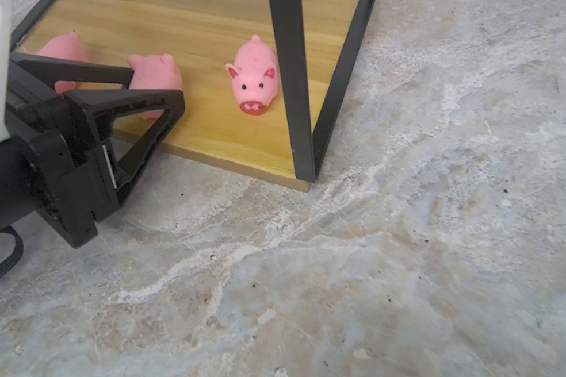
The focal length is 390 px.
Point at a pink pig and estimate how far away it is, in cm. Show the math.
Pixel: (253, 72)
Edges: (245, 43), (265, 111)
Size in the image = sqrt((265 - 245)**2 + (111 - 43)**2) = 71 px
Physical size ~ 4.6 cm
Depth = focal length * physical size / size in the image = 390 * 4.6 / 71 = 25.3 cm
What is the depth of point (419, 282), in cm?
21.6
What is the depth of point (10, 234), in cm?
26.0
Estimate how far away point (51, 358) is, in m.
0.22
